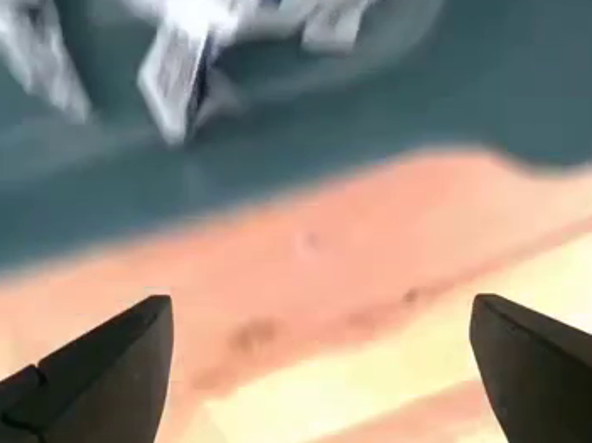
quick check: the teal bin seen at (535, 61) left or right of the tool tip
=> Right.
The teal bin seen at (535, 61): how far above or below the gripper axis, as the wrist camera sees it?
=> Up by 0.044 meters.
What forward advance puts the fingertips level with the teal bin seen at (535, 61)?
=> 0.071 meters.
